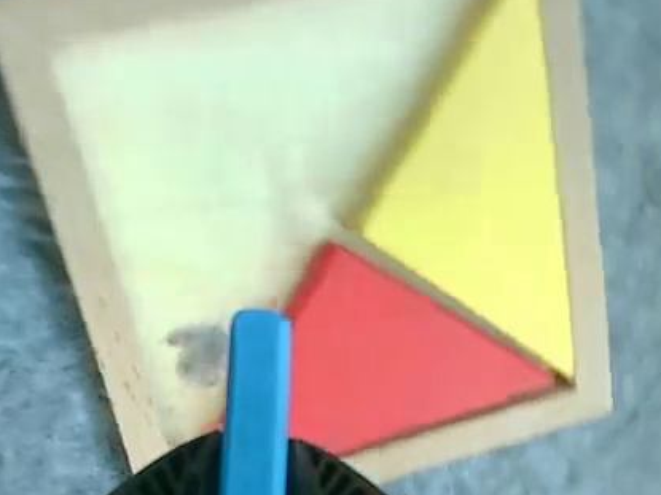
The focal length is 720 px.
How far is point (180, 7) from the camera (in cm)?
14.4
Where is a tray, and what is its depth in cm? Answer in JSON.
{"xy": [31, 83], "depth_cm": 14.1}
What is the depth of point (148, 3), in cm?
14.2
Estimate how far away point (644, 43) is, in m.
0.177
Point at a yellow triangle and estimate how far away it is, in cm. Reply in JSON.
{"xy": [484, 210], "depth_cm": 16.9}
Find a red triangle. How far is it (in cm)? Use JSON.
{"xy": [405, 360], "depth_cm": 17.5}
